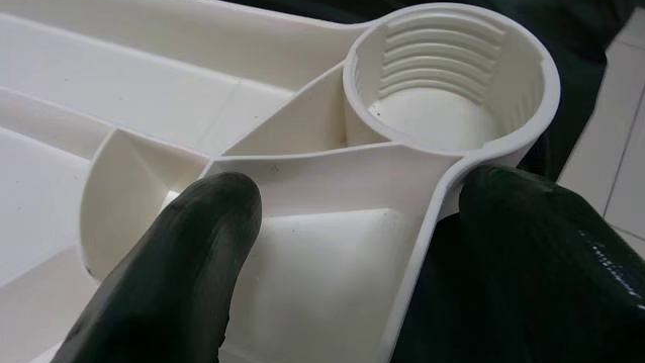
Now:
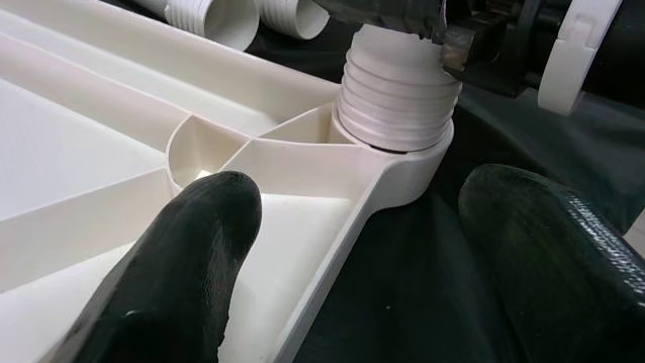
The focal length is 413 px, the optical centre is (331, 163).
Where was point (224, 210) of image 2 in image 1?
on the gripper
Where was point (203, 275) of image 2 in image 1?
on the gripper
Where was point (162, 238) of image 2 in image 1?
on the gripper
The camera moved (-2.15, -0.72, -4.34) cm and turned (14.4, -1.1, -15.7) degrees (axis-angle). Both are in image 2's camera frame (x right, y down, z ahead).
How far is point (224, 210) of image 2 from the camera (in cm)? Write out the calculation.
Same point in image 1: it moves with the camera, so can't triangulate
Estimated depth ≈ 8.0 cm
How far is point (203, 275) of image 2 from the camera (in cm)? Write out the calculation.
Same point in image 1: it moves with the camera, so can't triangulate
Estimated depth ≈ 6.5 cm
